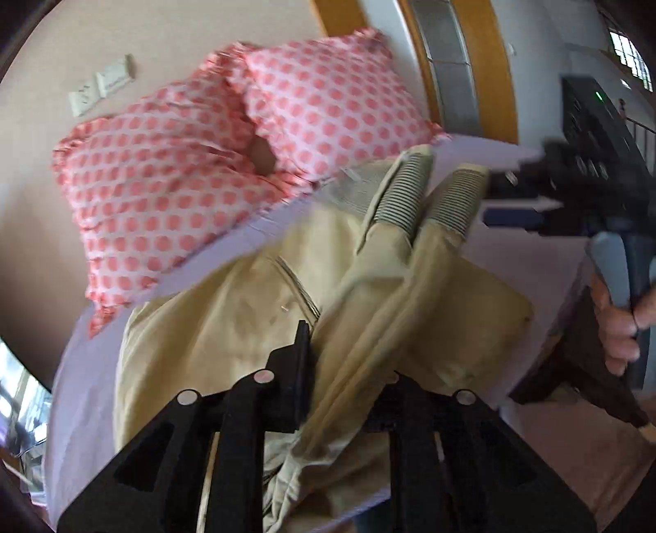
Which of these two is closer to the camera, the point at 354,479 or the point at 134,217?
the point at 354,479

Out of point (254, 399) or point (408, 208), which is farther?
point (408, 208)

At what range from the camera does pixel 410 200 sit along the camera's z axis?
0.11 metres

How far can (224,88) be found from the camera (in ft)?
1.36

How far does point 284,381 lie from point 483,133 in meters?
2.04

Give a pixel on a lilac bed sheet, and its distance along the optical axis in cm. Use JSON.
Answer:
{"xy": [529, 254], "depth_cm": 19.4}

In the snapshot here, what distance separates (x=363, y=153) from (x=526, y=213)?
368mm

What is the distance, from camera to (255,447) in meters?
0.05

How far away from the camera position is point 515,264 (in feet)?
0.63

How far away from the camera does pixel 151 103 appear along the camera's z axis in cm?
33.5

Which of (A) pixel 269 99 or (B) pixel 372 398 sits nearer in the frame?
(B) pixel 372 398

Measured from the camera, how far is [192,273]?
348mm

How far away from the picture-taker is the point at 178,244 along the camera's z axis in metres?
0.37

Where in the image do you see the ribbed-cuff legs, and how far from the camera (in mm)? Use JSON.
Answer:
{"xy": [403, 198], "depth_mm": 109}

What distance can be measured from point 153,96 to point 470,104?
71.69 inches

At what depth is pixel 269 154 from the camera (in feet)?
1.78

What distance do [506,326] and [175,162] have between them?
53.7cm

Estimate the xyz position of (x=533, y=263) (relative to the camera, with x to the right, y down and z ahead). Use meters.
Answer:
(0.199, -0.004, 0.184)

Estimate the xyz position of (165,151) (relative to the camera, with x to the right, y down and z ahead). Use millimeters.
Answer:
(-309, -220, 371)
